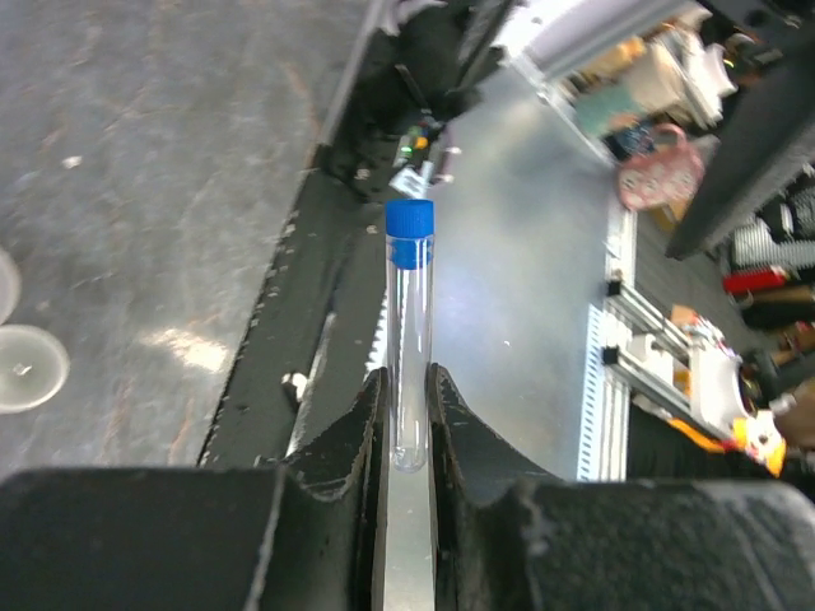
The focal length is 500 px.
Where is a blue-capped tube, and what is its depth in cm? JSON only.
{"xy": [409, 217], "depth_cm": 12.4}
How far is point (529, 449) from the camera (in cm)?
58.7
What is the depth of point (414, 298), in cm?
13.1
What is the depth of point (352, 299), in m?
0.455
